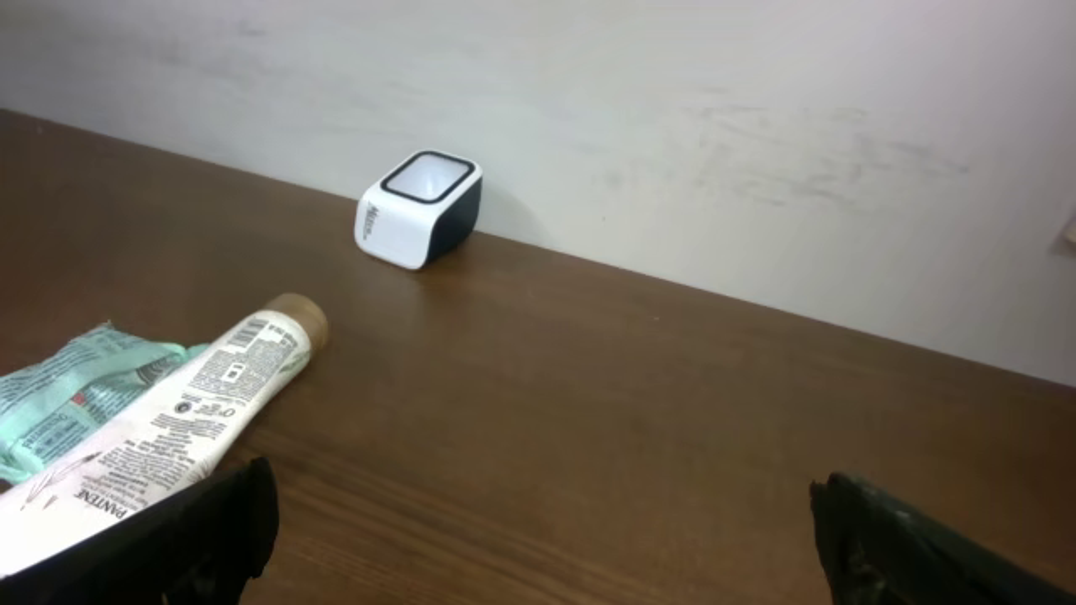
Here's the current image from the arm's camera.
Operator: Any idea how wide the white barcode scanner is? Give it in cm.
Robot: roughly 11.8 cm
Operator: I need to know which of the white barcode scanner and the teal packet is farther from the camera.
Robot: the white barcode scanner
Operator: What's the 3D distance the teal packet at (x=76, y=395) to the white barcode scanner at (x=421, y=212)? Give it in cm.
Robot: roughly 31.3 cm
Operator: Give the depth of the white tube relative to the camera. Give it in cm.
Robot: roughly 27.8 cm
